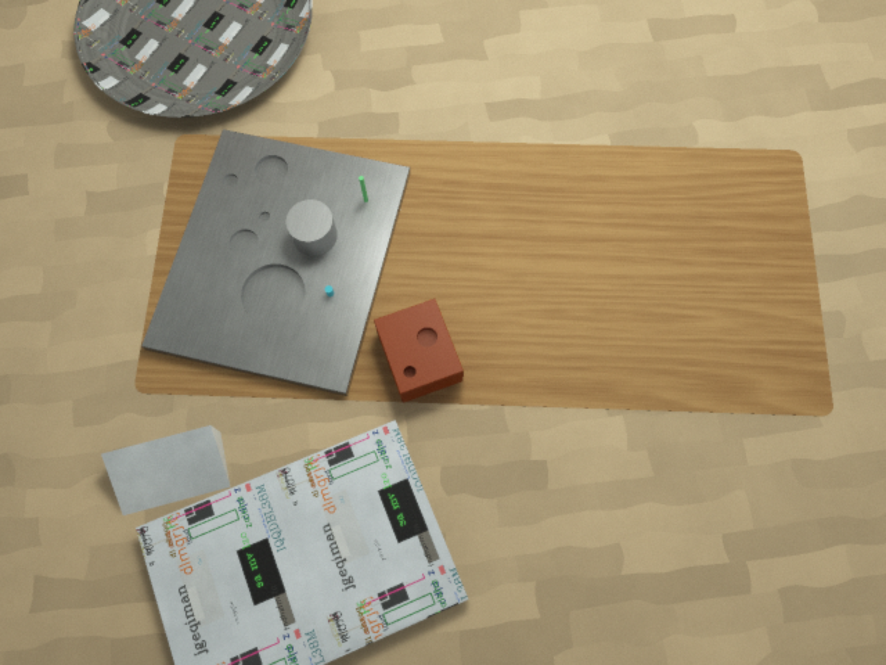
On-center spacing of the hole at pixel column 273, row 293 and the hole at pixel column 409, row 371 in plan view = 13.8 cm
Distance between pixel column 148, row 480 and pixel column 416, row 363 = 22.5 cm
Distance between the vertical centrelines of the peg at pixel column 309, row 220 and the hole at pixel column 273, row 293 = 6.2 cm
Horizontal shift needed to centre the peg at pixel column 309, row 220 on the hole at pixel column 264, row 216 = 4.9 cm
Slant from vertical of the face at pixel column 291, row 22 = 70°
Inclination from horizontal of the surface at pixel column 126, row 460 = 31°
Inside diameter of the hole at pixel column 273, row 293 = 5.4 cm
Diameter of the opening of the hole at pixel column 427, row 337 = 1.6 cm
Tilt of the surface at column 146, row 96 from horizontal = 20°
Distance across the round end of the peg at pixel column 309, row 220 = 3.8 cm
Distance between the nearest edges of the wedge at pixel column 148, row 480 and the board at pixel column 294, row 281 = 5.1 cm
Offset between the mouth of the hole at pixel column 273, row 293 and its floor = 0.6 cm
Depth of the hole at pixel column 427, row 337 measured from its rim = 0.5 cm
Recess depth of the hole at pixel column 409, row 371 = 0.8 cm
